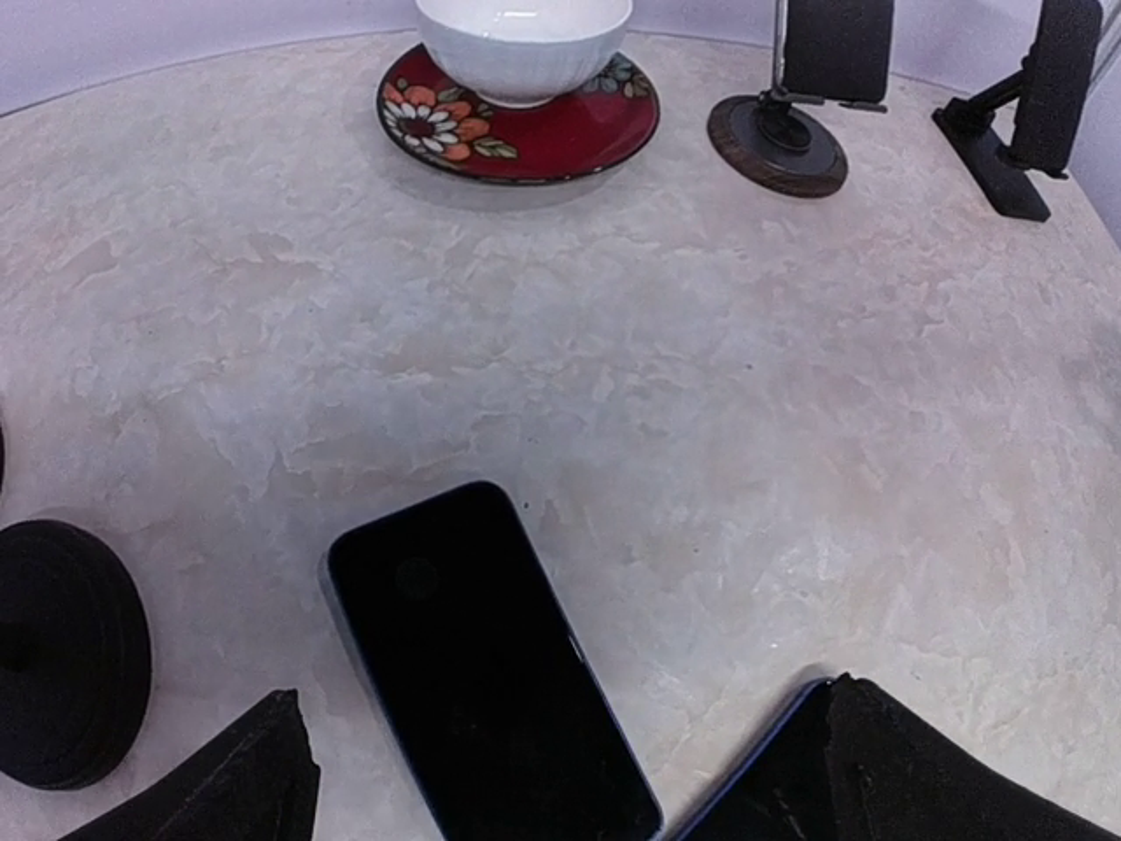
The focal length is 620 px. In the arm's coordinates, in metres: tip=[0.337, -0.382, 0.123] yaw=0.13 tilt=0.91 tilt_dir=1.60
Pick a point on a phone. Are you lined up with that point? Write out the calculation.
Phone: pixel (503, 726)
Where the gripper would land if lowered straight down: (524, 713)
Offset right in the image ≈ -0.008 m
Offset up in the image ≈ -0.004 m
Image right, in the arm's axes = (cos(yaw), sin(yaw)) = (cos(0.13), sin(0.13)) = (0.992, 0.130)
Image up, in the arm's axes = (-sin(yaw), cos(yaw)) = (-0.130, 0.992)
Move = offset right × image right + offset up × image up = -0.008 × (0.992, 0.130) + (-0.004) × (-0.130, 0.992) = (-0.007, -0.005) m
Target = tip + move = (0.337, -0.382) + (-0.007, -0.005) = (0.330, -0.387) m
Length of the move = √((-0.007)² + (-0.005)²) = 0.009 m
Lined up (within 0.02 m)? 0.009 < 0.02, so yes
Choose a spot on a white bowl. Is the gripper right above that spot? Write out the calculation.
White bowl: pixel (519, 53)
Where the gripper would land if lowered straight down: (524, 713)
Offset right in the image ≈ -0.012 m
Offset up in the image ≈ 0.272 m
Image right, in the arm's axes = (cos(yaw), sin(yaw)) = (cos(0.13), sin(0.13)) = (0.992, 0.130)
Image up, in the arm's axes = (-sin(yaw), cos(yaw)) = (-0.130, 0.992)
Move = offset right × image right + offset up × image up = -0.012 × (0.992, 0.130) + 0.272 × (-0.130, 0.992) = (-0.047, 0.268) m
Target = tip + move = (0.337, -0.382) + (-0.047, 0.268) = (0.290, -0.114) m
Length of the move = √((-0.047)² + 0.268²) = 0.272 m
Lined up (within 0.02 m)? 0.272 ≥ 0.02, so no
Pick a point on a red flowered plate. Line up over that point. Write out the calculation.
Red flowered plate: pixel (570, 139)
Where the gripper would land if lowered straight down: (524, 713)
Offset right in the image ≈ 0.020 m
Offset up in the image ≈ 0.280 m
Image right, in the arm's axes = (cos(yaw), sin(yaw)) = (cos(0.13), sin(0.13)) = (0.992, 0.130)
Image up, in the arm's axes = (-sin(yaw), cos(yaw)) = (-0.130, 0.992)
Move = offset right × image right + offset up × image up = 0.020 × (0.992, 0.130) + 0.280 × (-0.130, 0.992) = (-0.017, 0.280) m
Target = tip + move = (0.337, -0.382) + (-0.017, 0.280) = (0.320, -0.102) m
Length of the move = √((-0.017)² + 0.280²) = 0.281 m
Lined up already (within 0.02 m)? 0.281 ≥ 0.02, so no
